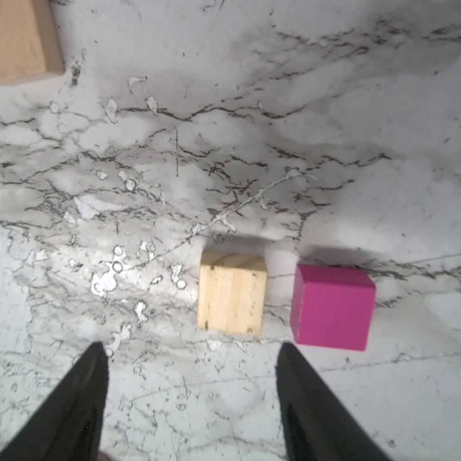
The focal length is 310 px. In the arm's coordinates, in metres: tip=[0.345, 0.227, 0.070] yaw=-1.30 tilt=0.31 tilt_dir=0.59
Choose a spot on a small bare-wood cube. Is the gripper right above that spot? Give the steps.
Small bare-wood cube: pixel (233, 275)
Where the gripper would land: (200, 289)
Error right in the picture ≈ 0.014 m
Error up in the picture ≈ 0.008 m
Picture right, in the arm's axes = (cos(yaw), sin(yaw)) = (cos(-1.30), sin(-1.30)) = (0.267, -0.964)
Picture up, in the arm's axes = (-sin(yaw), cos(yaw)) = (0.964, 0.267)
Move = error right · picture right + error up · picture up = 0.014 · (0.267, -0.964) + 0.008 · (0.964, 0.267) = (0.011, -0.011) m
Target = tip + move = (0.345, 0.227) + (0.011, -0.011) = (0.356, 0.216) m
Length of the move = √(0.011² + (-0.011)²) = 0.016 m
Lined up (within 0.02 m)? 0.016 < 0.02, so yes
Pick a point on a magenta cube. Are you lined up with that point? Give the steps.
Magenta cube: pixel (332, 308)
Where the gripper would land: (200, 289)
Error right in the picture ≈ 0.056 m
Error up in the picture ≈ -0.005 m
Picture right, in the arm's axes = (cos(yaw), sin(yaw)) = (cos(-1.30), sin(-1.30)) = (0.267, -0.964)
Picture up, in the arm's axes = (-sin(yaw), cos(yaw)) = (0.964, 0.267)
Move = error right · picture right + error up · picture up = 0.056 · (0.267, -0.964) + (-0.005) · (0.964, 0.267) = (0.010, -0.055) m
Target = tip + move = (0.345, 0.227) + (0.010, -0.055) = (0.355, 0.172) m
Length of the move = √(0.010² + (-0.055)²) = 0.056 m
Lined up (within 0.02 m)? 0.056 ≥ 0.02, so no
